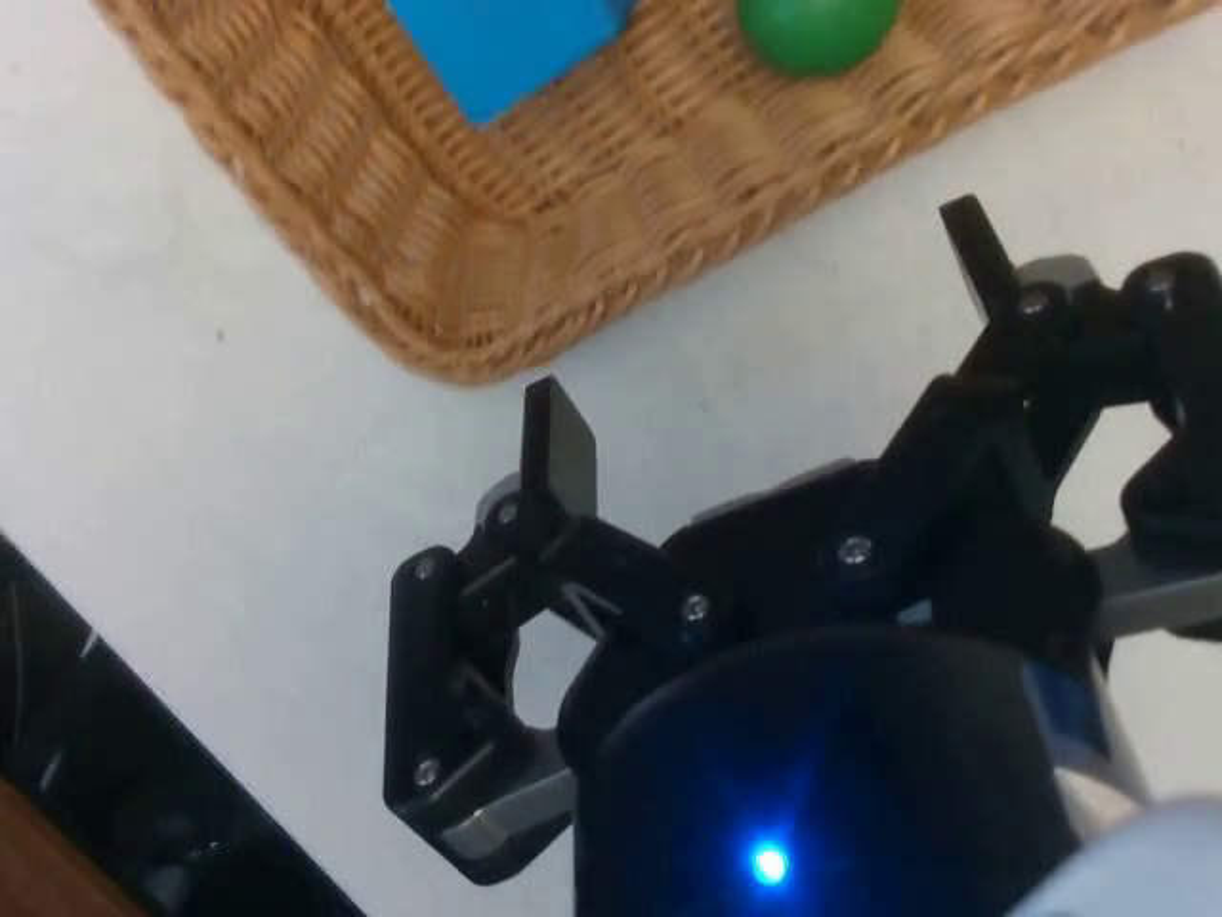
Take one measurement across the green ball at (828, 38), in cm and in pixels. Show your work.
Actual size ≈ 3.7 cm
Endpoints: (749, 38), (883, 38)
Size in the image = 883 - 749 = 134 px
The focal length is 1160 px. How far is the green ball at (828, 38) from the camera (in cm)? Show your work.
Distance from the camera = focal length · actual size / size in the image = 1160 · 3.7 / 134 = 32.0 cm
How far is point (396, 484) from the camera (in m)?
0.484
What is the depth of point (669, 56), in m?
0.357
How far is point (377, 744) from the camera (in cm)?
57.9
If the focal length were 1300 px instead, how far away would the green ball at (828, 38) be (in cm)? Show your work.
Distance from the camera = focal length · actual size / size in the image = 1300 · 3.7 / 134 = 35.9 cm
